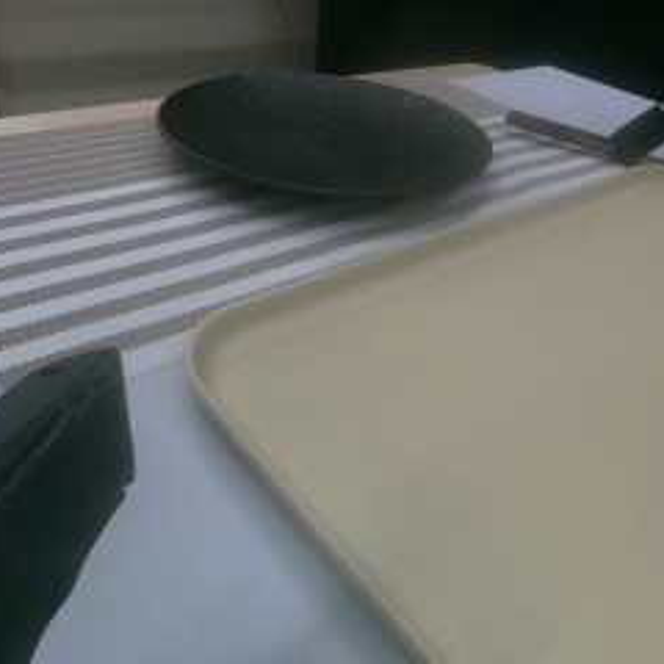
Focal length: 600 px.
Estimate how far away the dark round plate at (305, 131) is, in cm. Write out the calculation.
Physical span ≈ 20.4 cm
Edge pixels: (158, 119), (491, 150)
Span in the image = √((491 - 158)² + (150 - 119)²) = 334 px
Depth = focal length · physical span / span in the image = 600 · 20.4 / 334 = 36.6 cm
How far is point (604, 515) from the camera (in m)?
0.188
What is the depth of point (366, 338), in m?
0.245
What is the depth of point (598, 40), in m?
1.025
